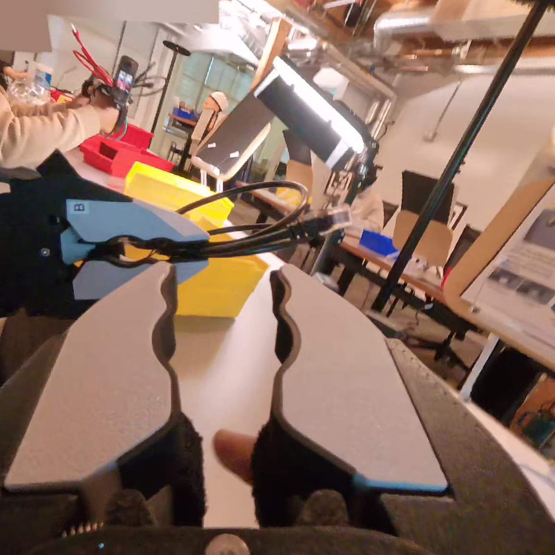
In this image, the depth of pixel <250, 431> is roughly 0.38 m.
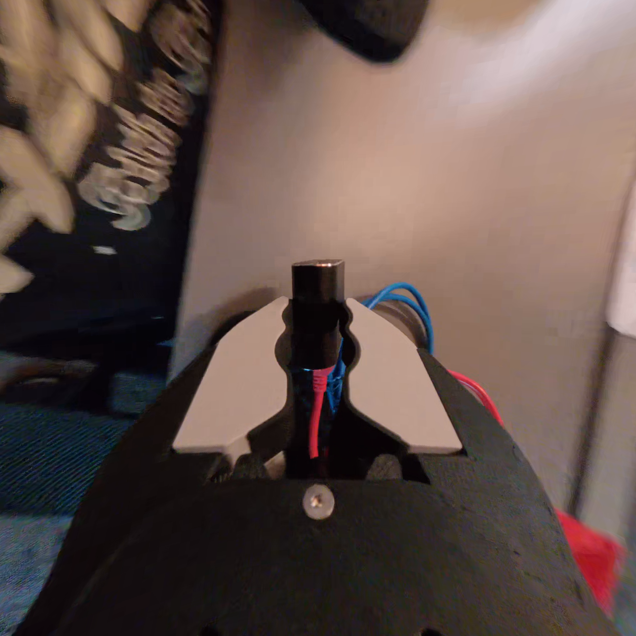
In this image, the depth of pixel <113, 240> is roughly 0.20 m.
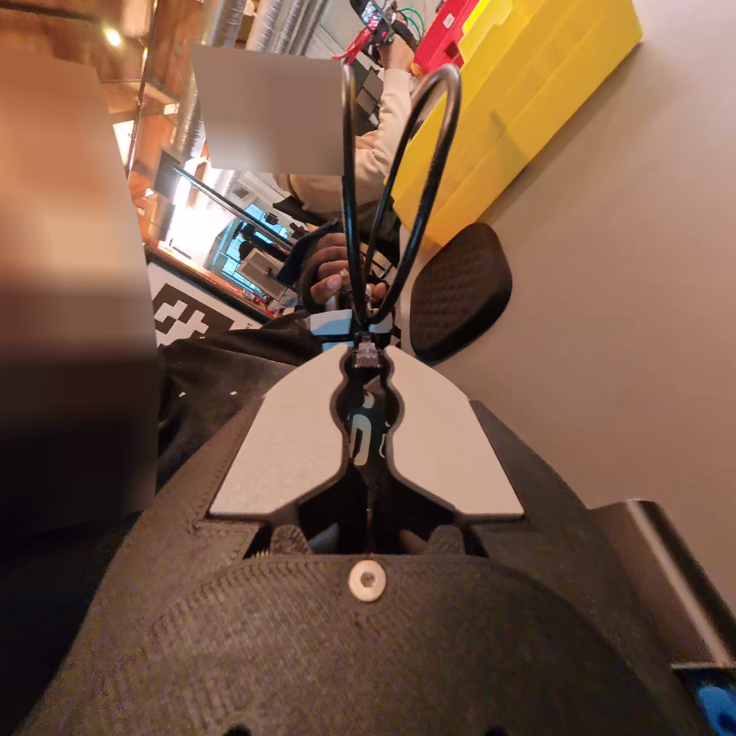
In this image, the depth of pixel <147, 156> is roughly 4.23 m.
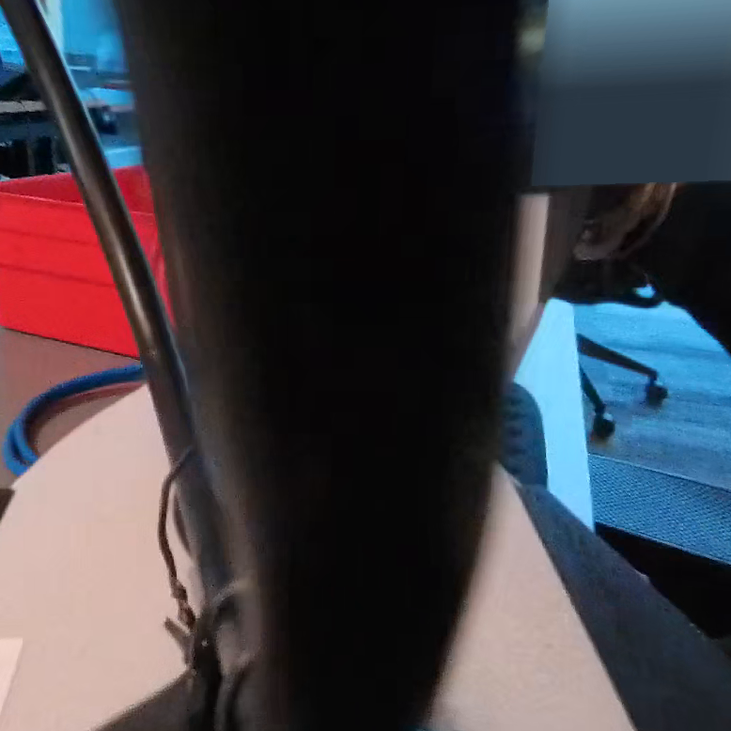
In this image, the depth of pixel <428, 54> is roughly 0.04 m.
